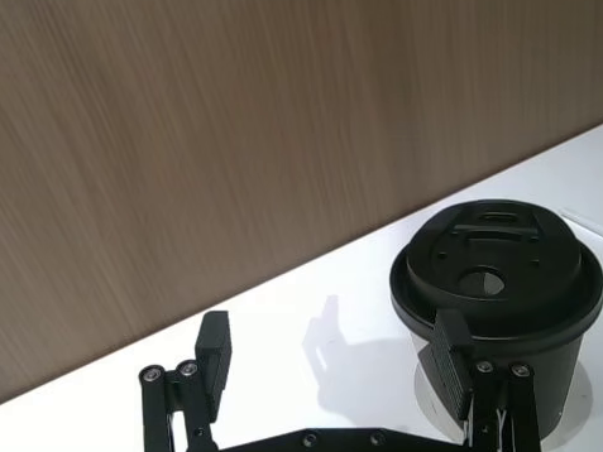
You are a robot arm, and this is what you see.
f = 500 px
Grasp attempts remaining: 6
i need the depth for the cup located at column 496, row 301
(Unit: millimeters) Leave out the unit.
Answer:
186
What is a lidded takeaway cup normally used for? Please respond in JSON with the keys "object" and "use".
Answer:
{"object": "lidded takeaway cup", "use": "carrying and drinking beverages such as coffee"}
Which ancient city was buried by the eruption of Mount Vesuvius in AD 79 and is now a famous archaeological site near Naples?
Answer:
The city was Pompeii.
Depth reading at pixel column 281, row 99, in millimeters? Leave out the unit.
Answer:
367
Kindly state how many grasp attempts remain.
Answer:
6 grasp attempts
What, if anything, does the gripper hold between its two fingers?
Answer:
Nothing; the gripper is open.
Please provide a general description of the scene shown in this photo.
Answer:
The photo shows a white surface in front of a brown panel with a wood-grain pattern. A dark cup with a black lid stands on the right, and the two black fingers of a gripper extend into view from the bottom. A shadow falls on the white surface between the fingers.
